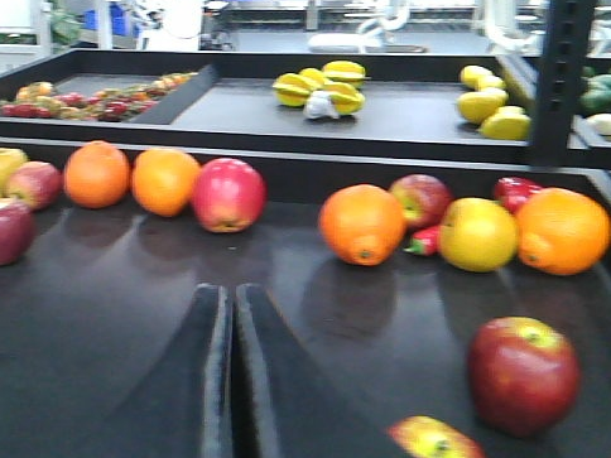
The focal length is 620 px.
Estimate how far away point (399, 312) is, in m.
0.64
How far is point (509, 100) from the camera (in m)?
1.33
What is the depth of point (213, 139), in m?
1.01
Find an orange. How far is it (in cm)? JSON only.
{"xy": [362, 226], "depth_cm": 69.1}
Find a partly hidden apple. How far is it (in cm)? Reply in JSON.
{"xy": [443, 448], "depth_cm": 36.5}
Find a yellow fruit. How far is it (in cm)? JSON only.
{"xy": [477, 230], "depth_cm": 67.1}
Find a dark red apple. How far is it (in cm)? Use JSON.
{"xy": [523, 362], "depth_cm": 44.6}
